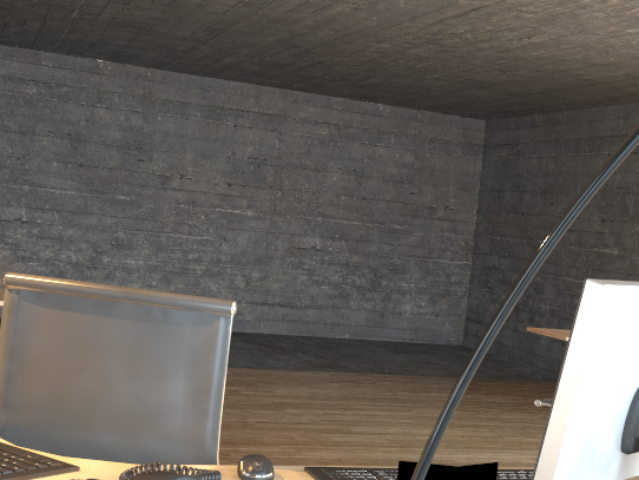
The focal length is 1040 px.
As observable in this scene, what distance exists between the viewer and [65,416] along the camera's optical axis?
74.9 inches

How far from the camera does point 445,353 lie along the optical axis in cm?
1094

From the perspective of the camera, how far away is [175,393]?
1.84 meters

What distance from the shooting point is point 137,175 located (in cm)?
1063

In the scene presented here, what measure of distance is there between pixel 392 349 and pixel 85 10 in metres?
4.85

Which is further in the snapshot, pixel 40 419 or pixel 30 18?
pixel 30 18

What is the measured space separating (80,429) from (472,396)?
5991 millimetres

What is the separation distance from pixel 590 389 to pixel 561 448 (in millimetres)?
90

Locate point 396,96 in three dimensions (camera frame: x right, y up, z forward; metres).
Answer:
(0.79, 1.47, 10.55)

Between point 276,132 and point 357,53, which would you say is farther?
point 276,132

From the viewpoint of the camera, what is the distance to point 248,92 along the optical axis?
1094cm

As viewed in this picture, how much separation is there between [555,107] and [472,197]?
204 cm

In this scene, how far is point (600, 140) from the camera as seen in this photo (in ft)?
31.3

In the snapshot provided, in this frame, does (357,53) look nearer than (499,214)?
Yes

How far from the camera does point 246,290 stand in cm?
1105

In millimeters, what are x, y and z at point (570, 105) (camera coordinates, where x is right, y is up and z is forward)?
(2392, 1283, 9754)

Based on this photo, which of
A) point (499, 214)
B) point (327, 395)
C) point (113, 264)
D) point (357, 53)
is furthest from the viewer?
point (499, 214)

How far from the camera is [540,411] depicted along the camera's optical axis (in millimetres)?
7274

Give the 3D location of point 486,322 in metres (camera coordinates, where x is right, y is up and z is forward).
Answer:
(1.83, -0.91, 11.36)

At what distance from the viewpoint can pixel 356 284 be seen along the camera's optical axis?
37.5ft

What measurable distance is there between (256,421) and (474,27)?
2830 mm

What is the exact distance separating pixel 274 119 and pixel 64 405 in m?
9.27

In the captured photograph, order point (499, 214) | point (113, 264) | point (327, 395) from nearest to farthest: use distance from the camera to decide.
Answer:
point (327, 395)
point (113, 264)
point (499, 214)
